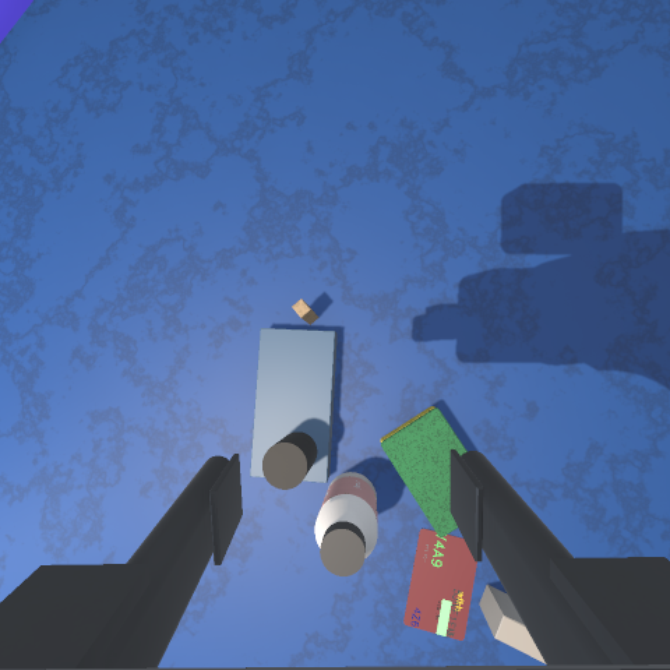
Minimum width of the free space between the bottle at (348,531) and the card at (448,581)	1.8 inches
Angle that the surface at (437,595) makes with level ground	0 deg
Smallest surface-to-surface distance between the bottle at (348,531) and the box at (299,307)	5.7 inches
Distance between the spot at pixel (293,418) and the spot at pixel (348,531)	4.7 inches
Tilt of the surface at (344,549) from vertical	90 deg
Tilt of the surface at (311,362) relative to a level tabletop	0 deg
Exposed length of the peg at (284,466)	2.1 inches
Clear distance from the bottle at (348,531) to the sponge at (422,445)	1.1 inches
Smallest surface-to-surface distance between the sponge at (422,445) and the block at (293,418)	1.8 inches
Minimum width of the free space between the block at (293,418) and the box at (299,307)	0.3 inches
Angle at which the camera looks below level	82 deg
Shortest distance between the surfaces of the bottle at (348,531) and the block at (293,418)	0.2 inches
